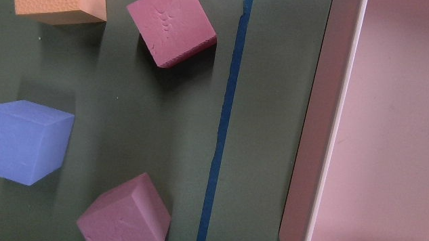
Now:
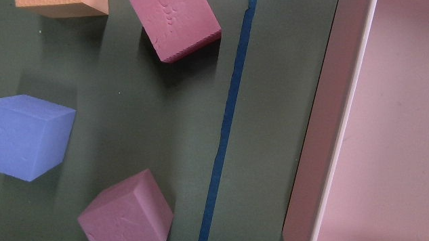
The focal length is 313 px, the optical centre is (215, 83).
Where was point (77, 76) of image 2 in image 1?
[76, 81]
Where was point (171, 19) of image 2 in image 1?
[167, 26]
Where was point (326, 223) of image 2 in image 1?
[322, 224]
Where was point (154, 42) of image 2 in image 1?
[151, 48]
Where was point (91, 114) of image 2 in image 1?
[90, 118]
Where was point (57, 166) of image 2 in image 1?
[57, 171]
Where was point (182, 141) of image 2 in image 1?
[179, 144]
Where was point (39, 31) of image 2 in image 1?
[39, 38]
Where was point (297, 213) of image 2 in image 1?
[293, 215]
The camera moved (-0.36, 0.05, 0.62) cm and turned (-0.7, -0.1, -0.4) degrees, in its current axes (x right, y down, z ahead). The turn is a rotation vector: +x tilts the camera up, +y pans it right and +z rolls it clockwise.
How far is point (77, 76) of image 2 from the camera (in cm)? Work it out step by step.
Same point in image 1: (76, 81)
Lens distortion: small
Without the rotation = (76, 81) rotated by (0.7, 0.1, 0.4) degrees = (77, 76)
Shift in x = 77 - 77 = 0 px, too small to triangulate
Depth by eye ≈ 31.9 cm
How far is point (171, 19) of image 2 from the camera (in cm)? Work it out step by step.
Same point in image 1: (167, 26)
Lens distortion: small
Without the rotation = (167, 26) rotated by (0.7, 0.1, 0.4) degrees = (168, 22)
Shift in x = 168 - 171 = -3 px, too small to triangulate
Depth by eye ≈ 25.8 cm
